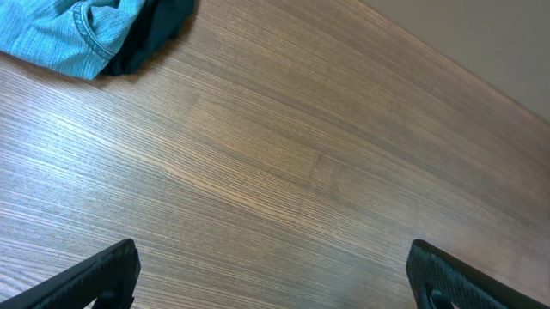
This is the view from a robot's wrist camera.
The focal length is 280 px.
jaw tip to the dark garment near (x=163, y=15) distance: 30.8 centimetres.
